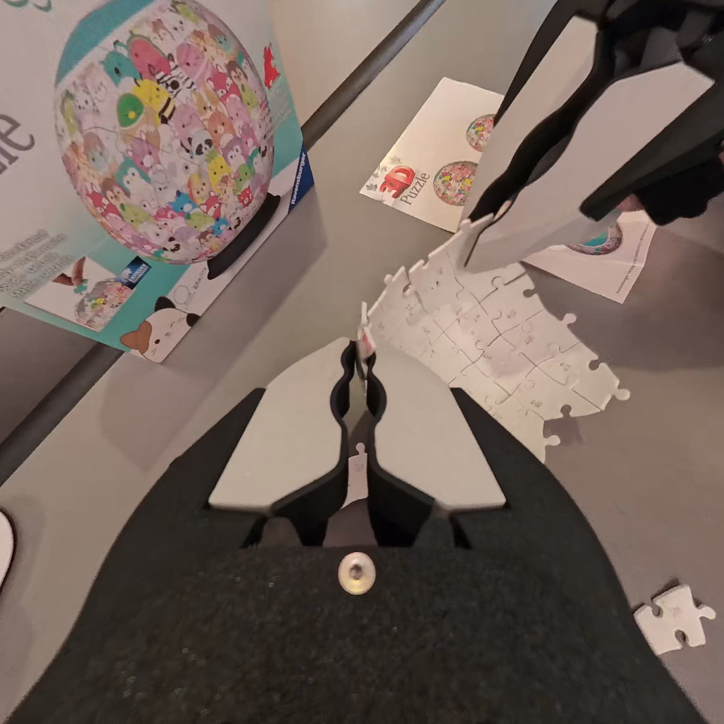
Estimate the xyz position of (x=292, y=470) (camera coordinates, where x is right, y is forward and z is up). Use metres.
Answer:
(-0.016, 0.070, -0.025)

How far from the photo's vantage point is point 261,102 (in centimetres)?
17.9

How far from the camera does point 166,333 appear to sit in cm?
21.0

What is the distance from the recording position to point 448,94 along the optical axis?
274mm

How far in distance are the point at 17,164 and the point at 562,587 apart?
20.4 centimetres

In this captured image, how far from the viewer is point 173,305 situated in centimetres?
20.3

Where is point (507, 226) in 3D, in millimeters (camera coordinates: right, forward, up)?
(65, 135, 61)

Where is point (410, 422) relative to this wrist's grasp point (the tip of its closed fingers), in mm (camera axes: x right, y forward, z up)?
(14, -61, -26)

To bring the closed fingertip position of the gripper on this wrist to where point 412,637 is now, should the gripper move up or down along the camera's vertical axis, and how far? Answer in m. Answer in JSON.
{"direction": "down", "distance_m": 0.048}

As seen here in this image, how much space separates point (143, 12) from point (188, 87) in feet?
0.087

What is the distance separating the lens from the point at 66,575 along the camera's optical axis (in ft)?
0.612

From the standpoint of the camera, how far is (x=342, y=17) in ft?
1.039

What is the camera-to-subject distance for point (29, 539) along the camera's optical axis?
0.194m

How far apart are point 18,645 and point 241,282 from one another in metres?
0.259

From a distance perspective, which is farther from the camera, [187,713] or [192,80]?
[192,80]

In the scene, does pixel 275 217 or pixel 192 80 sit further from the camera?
pixel 275 217

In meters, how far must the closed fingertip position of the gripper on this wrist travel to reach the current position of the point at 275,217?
0.158

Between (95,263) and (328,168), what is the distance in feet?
0.629

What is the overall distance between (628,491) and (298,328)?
22.8 centimetres

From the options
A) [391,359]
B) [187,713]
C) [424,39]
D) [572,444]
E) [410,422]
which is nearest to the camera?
[187,713]

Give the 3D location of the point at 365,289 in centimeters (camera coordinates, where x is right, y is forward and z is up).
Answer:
(0.3, 22.6, 5.4)

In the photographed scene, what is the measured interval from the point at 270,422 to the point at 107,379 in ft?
0.698

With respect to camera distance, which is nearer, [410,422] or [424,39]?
[410,422]

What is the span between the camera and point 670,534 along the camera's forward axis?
0.549 ft

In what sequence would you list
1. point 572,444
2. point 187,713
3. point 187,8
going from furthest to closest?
1. point 572,444
2. point 187,8
3. point 187,713

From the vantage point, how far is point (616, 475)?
0.583ft

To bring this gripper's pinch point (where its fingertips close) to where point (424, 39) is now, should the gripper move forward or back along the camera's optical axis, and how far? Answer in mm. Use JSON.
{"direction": "forward", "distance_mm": 154}
